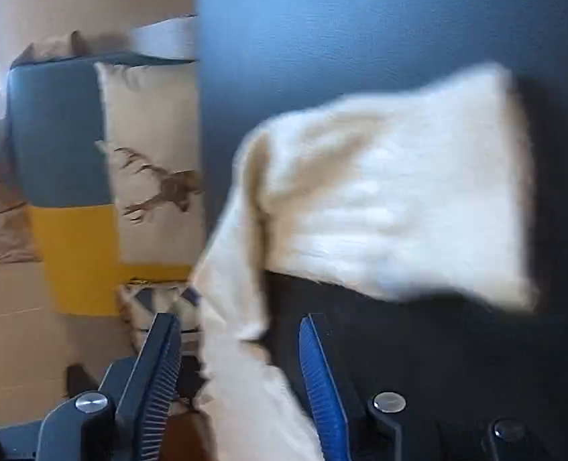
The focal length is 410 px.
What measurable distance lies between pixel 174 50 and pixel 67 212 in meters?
0.623

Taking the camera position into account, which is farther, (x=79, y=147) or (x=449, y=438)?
(x=79, y=147)

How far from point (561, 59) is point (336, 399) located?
0.116 m

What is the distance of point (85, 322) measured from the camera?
3.742ft

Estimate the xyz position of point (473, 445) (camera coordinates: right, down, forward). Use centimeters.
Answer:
(3.7, 4.1, 6.5)

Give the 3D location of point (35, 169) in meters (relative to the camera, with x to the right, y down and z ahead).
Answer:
(-0.622, -0.149, 0.899)

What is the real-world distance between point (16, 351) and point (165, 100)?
1178 millimetres

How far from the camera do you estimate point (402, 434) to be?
0.067 metres

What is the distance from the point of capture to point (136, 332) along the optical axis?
1067 mm

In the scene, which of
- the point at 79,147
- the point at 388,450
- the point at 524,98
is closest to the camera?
the point at 388,450

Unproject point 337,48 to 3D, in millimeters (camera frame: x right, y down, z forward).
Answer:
(30, -96, 204)

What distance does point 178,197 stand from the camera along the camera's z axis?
87.8 centimetres

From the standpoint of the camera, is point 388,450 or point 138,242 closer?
point 388,450

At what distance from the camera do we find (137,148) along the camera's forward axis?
82.9 cm

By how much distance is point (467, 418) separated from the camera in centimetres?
16.4

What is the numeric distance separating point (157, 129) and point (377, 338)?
0.720m

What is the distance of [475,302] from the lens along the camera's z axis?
155mm

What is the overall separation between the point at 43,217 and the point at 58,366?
2.542 ft

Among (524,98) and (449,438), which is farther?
(524,98)

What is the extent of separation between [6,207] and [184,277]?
554 millimetres

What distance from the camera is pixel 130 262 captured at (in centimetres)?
99.3

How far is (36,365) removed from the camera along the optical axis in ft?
4.453

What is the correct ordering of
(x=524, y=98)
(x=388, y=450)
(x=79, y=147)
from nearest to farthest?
(x=388, y=450) → (x=524, y=98) → (x=79, y=147)
